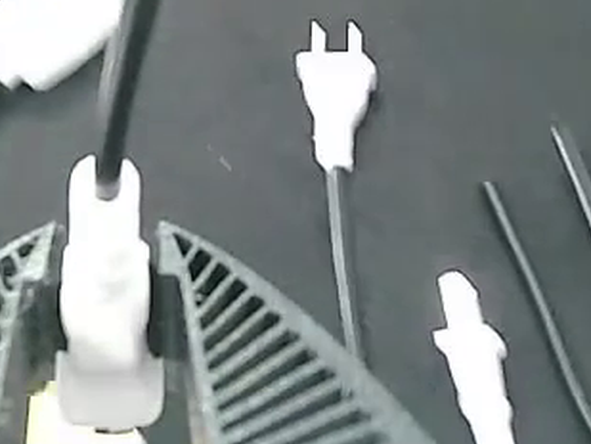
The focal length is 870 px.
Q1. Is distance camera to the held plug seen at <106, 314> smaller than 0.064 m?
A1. No.

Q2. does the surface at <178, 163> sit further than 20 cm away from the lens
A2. Yes.

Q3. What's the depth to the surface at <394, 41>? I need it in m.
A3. Close to 0.310 m.

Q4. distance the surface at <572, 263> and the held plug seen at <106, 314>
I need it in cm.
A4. Close to 18.0 cm.

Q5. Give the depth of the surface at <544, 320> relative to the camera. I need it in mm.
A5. Maybe 257 mm.

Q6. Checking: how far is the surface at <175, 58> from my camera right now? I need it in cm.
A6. Its depth is about 31.3 cm.

